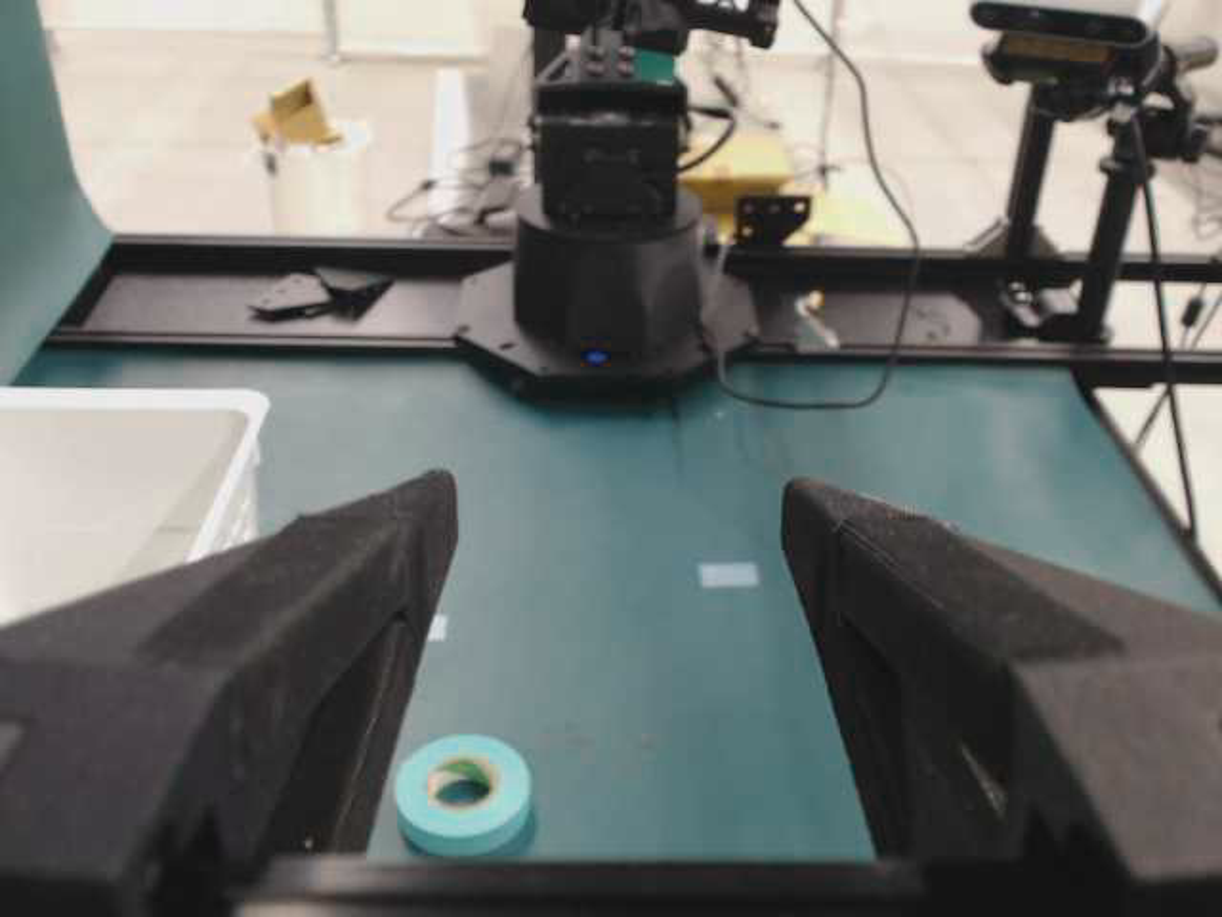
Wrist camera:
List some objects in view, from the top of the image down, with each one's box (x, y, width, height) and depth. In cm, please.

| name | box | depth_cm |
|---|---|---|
| white trash bin | [262, 120, 110, 117] | 276.2 |
| white plastic bin | [0, 388, 269, 239] | 53.9 |
| teal tape roll | [395, 736, 136, 122] | 49.3 |

